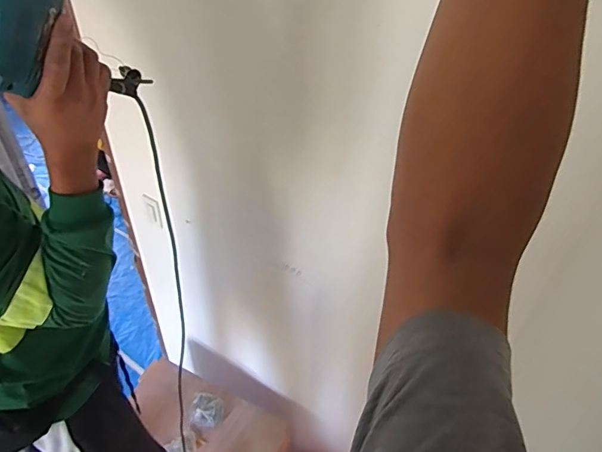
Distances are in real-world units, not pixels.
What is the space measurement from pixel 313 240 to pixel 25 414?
1000mm

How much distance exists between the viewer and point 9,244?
583mm

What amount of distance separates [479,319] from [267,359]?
5.418 feet

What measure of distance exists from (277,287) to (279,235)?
8.26 inches

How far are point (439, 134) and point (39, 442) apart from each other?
903 millimetres

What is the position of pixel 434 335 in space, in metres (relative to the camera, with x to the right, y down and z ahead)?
(0.065, 0.053, 0.221)

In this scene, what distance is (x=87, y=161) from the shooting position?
1.832 ft

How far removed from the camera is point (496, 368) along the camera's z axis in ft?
0.706

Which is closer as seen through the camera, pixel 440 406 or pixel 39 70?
pixel 440 406

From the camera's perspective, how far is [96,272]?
2.099 feet

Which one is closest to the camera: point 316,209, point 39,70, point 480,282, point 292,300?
point 480,282

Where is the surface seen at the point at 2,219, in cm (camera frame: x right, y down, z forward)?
(-37.5, -0.9, 57.5)

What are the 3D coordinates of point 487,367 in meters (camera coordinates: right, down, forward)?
(0.087, 0.066, 0.213)

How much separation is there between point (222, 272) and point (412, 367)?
1521 mm

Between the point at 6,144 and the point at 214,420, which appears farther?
the point at 6,144

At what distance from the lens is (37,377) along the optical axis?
2.459 feet

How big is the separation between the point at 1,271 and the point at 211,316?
128.2cm

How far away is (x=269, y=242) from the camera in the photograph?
1621 mm

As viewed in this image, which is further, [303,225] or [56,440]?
[303,225]

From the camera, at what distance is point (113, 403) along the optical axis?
2.925 feet

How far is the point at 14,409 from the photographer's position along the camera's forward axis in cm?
73.5

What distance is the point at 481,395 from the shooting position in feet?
0.682

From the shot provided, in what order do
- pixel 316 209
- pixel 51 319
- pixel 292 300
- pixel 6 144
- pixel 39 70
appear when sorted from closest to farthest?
pixel 39 70
pixel 51 319
pixel 316 209
pixel 292 300
pixel 6 144
